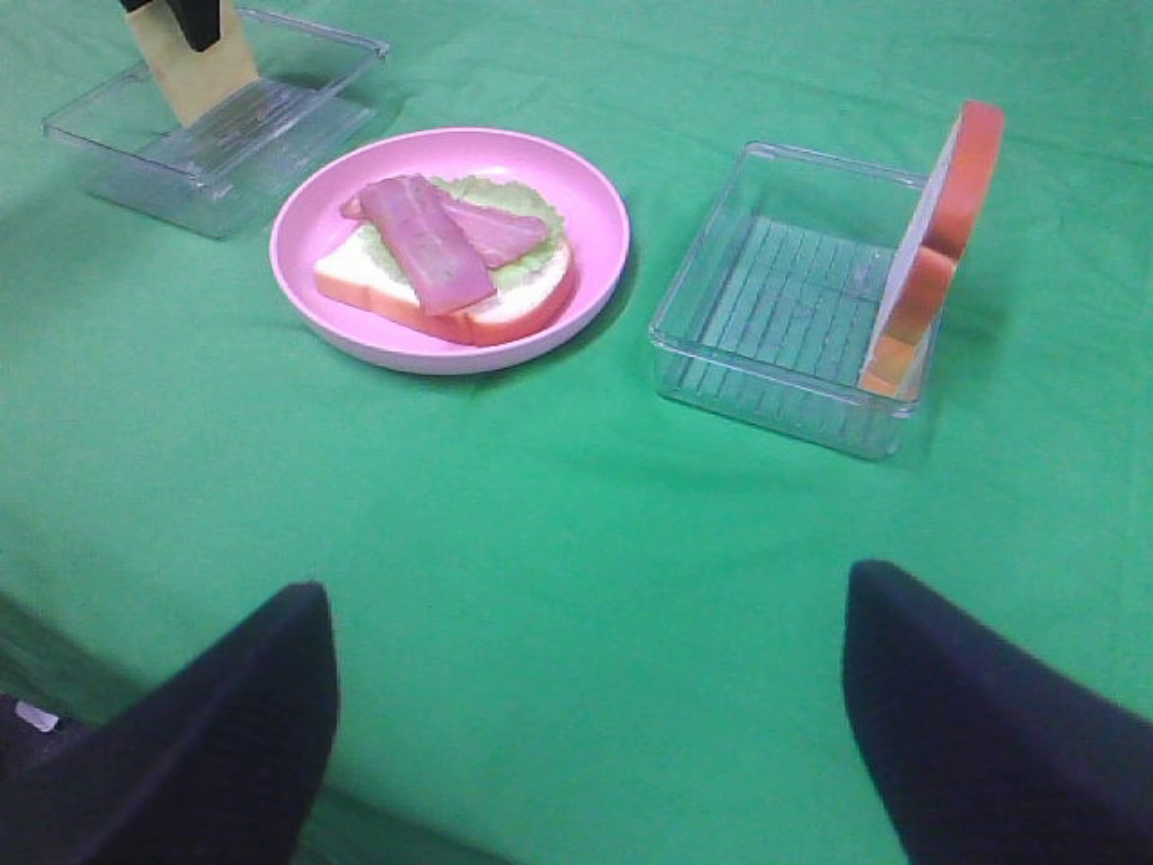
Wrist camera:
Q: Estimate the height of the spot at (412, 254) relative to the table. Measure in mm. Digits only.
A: 39
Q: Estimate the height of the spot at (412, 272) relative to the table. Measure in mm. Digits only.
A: 36
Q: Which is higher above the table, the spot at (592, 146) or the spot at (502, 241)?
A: spot at (502, 241)
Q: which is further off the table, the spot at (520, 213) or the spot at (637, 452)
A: spot at (520, 213)
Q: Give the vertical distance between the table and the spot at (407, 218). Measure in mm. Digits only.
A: 40
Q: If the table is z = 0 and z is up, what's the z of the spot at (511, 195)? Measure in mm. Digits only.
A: 28
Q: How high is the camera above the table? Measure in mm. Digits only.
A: 357
